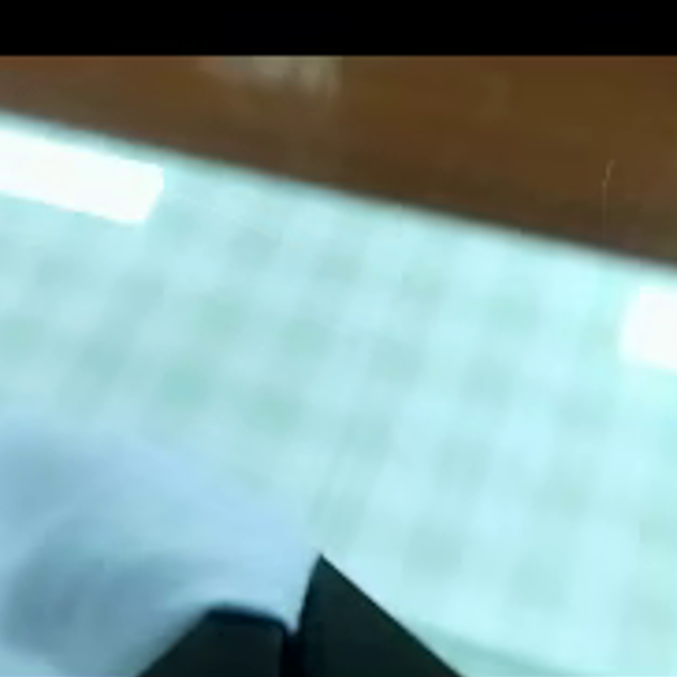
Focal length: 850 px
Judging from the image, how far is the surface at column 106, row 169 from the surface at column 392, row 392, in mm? Roughly 362 mm.
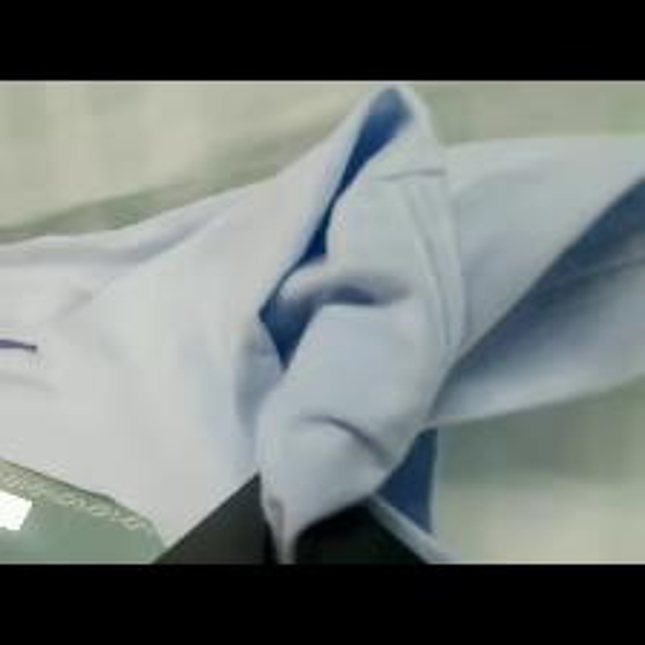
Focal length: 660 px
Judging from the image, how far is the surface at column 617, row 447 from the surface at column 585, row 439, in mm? Roughly 9 mm.
